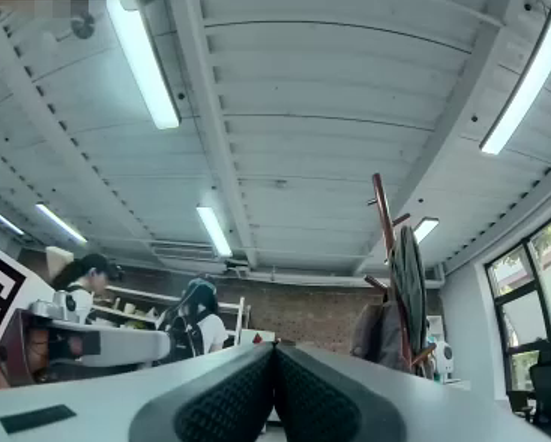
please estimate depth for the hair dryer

I can't find the hair dryer in this picture.

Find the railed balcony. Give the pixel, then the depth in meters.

No railed balcony in view, so I can't say.

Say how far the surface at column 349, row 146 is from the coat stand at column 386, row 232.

1.65 meters

